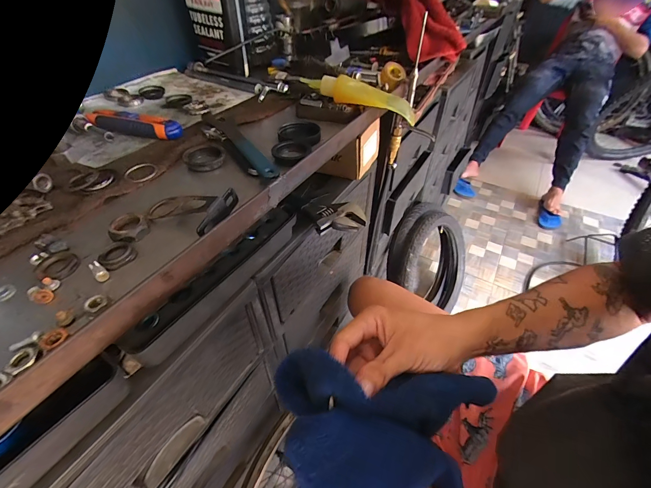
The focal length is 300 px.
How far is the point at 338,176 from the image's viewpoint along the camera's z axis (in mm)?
545

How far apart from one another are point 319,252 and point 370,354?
0.251 metres

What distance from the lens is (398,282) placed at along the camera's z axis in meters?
1.004

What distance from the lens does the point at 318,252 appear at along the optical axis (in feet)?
1.700

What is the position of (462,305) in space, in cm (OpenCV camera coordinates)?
(56.8, 25.5, 124.4)

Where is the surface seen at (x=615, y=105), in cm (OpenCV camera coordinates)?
(171.4, -82.0, 177.8)

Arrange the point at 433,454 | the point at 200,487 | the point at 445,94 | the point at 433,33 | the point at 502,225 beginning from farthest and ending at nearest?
the point at 502,225
the point at 445,94
the point at 433,33
the point at 200,487
the point at 433,454

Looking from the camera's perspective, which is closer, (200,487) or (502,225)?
(200,487)

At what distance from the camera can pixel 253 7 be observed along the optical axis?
0.562 meters

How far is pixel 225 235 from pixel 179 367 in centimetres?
17.4

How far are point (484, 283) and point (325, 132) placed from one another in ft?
3.886

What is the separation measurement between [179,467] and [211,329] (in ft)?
0.640

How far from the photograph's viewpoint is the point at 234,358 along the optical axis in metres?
0.420

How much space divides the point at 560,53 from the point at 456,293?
4.653 ft

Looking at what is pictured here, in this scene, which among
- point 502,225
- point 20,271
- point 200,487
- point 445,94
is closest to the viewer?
point 20,271

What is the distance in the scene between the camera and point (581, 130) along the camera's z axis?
163.5 cm

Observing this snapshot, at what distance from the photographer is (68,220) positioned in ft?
0.919

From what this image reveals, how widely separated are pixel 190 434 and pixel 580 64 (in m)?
2.401

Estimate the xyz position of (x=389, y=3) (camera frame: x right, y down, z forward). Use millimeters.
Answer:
(125, -473, 590)

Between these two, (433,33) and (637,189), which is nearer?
(433,33)

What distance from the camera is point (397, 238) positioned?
1013mm

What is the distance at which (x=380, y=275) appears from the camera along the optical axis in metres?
1.197
